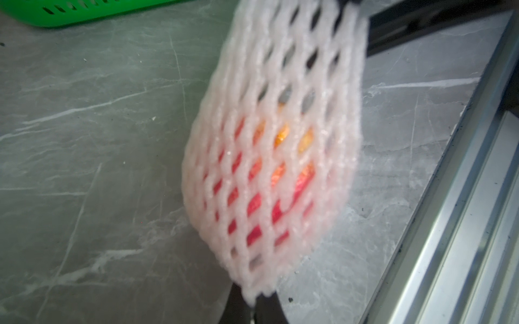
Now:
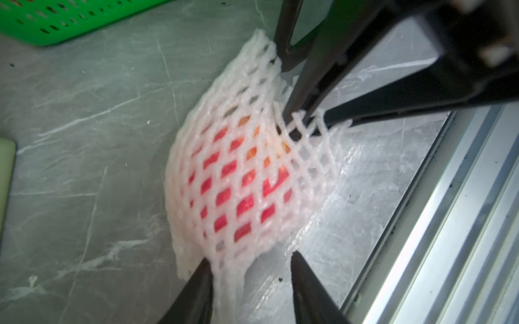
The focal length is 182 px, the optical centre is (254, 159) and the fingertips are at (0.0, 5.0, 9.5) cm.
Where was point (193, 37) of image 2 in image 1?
[208, 38]
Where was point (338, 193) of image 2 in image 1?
[350, 206]
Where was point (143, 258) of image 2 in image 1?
[135, 271]
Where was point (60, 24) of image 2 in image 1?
[66, 5]
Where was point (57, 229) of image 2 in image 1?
[32, 233]
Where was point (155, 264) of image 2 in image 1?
[149, 279]
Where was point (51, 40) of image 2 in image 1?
[53, 22]
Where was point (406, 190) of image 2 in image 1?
[416, 206]
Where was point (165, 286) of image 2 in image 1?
[158, 306]
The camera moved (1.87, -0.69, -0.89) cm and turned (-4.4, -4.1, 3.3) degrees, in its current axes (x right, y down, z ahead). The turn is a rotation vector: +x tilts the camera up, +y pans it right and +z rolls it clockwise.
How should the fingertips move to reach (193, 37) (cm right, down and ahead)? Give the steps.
Match in image 1: (208, 38)
Lens distortion: small
Corrected for the turn = (208, 38) rotated by (4.4, 4.1, -3.3) degrees = (212, 22)
Shift in x = 212 - 193 = 19 px
Pixels from centre = 212 - 254 = -42 px
Depth = (focal length * move right - pixels from centre * move ahead) / shift = (182 * 1.87 - (-42) * (-0.89)) / 19 = (340.34 - 37.38) / 19 = 302.96 / 19 = 15.9 cm
Right of the camera: about -5.3 cm
Down from the camera: about -10.0 cm
From the fingertips = (right, down, depth) - fingertips = (-5.3, -10.0, 15.9) - (0.0, 5.0, 9.5) = (-5.3, -15.0, 6.4) cm
Between the fingers? no
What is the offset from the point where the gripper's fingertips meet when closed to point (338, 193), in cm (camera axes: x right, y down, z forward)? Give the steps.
Match in image 1: (350, 206)
Lens distortion: small
Corrected for the turn = (350, 206) rotated by (4.4, 4.1, -3.3) degrees = (368, 187)
Shift in x = 368 - 338 = 30 px
Pixels from centre = 368 - 254 = 114 px
Depth = (focal length * move right - pixels from centre * move ahead) / shift = (182 * 1.87 - 114 * (-0.89)) / 30 = (340.34 - (-101.46)) / 30 = 441.8 / 30 = 14.7 cm
Right of the camera = (x - centre x) * depth / focal length = (338 - 254) * 14.7 / 182 = 6.8 cm
Down from the camera = (y - centre y) * depth / focal length = (193 - 159) * 14.7 / 182 = 2.7 cm
From the fingertips = (right, down, depth) - fingertips = (6.8, 2.7, 14.7) - (0.0, 5.0, 9.5) = (6.8, -2.3, 5.2) cm
Between the fingers? no
